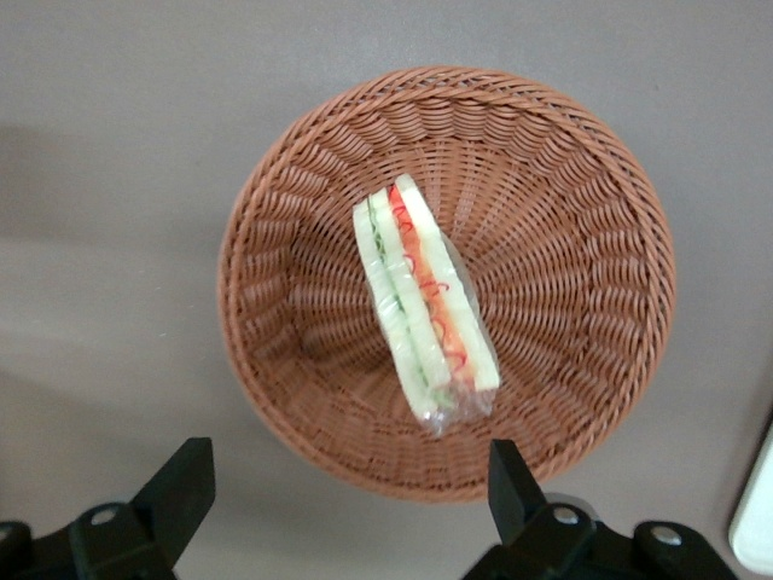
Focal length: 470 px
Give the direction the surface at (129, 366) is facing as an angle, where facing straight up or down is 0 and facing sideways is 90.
roughly 0 deg
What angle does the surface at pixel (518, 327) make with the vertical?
roughly 87 deg
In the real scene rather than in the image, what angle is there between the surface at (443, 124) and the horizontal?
roughly 64 deg
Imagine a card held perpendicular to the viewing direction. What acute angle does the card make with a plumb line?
roughly 75 deg
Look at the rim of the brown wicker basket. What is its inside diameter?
roughly 27.3 cm
